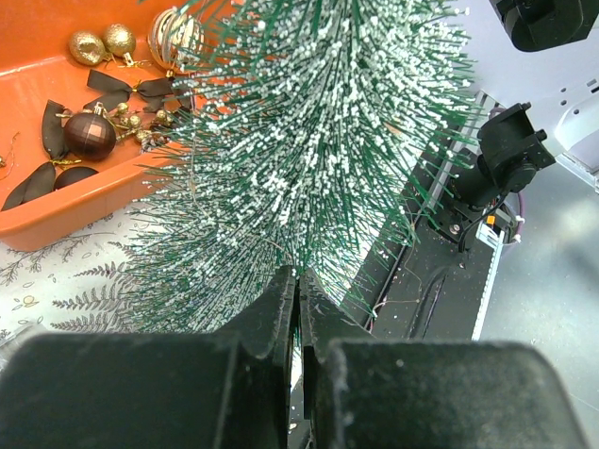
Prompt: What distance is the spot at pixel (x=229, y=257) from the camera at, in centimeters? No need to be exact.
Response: 16 centimeters

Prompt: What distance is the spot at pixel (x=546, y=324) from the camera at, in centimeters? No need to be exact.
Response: 50 centimeters

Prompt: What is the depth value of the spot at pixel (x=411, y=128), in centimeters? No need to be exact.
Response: 12 centimeters

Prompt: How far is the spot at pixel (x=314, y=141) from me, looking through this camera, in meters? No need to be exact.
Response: 0.12 meters

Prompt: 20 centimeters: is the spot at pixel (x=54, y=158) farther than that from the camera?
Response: Yes

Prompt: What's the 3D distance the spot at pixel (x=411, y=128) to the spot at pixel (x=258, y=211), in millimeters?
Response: 63 millimeters

